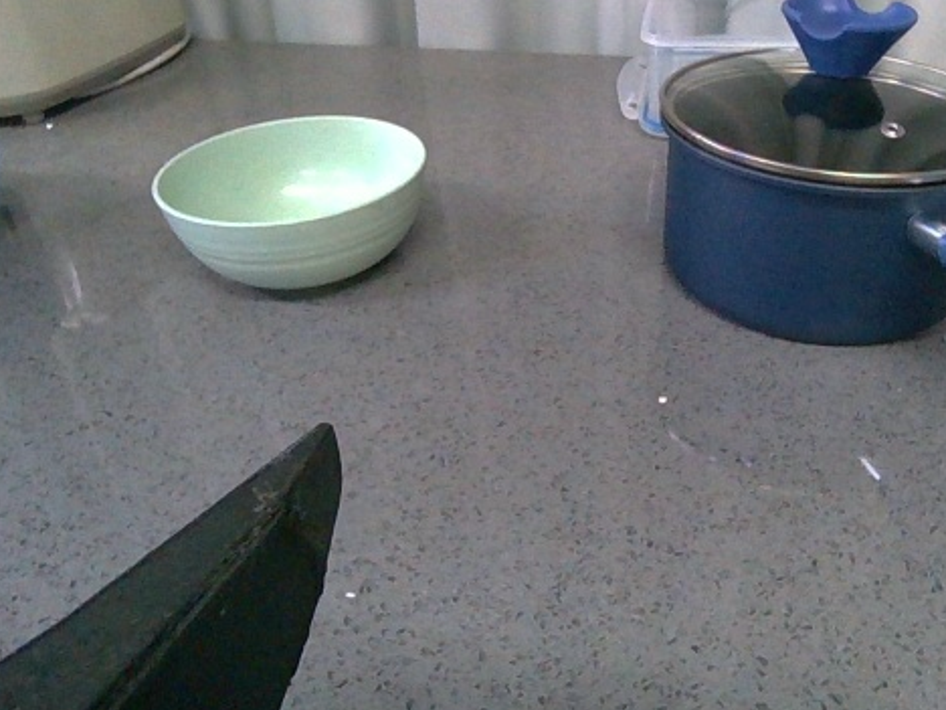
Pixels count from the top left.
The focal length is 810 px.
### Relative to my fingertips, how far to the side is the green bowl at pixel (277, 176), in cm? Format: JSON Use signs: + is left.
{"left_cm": 19.2}

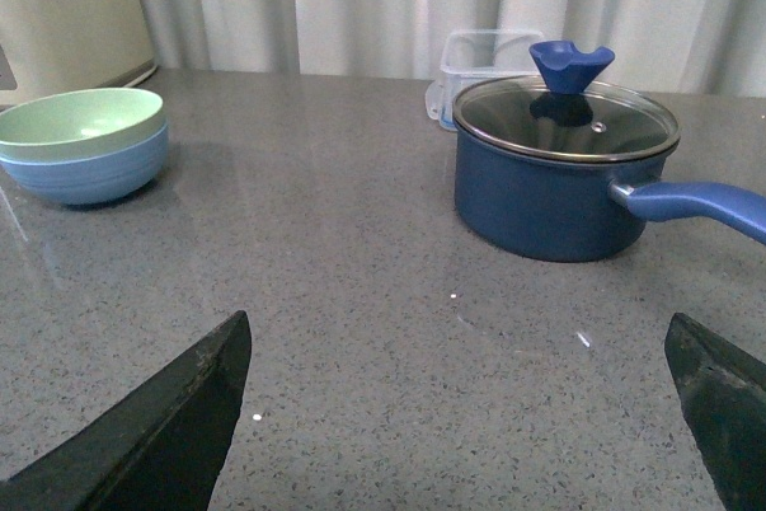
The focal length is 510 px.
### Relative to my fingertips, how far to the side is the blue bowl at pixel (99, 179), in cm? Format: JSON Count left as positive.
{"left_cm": 26.2}

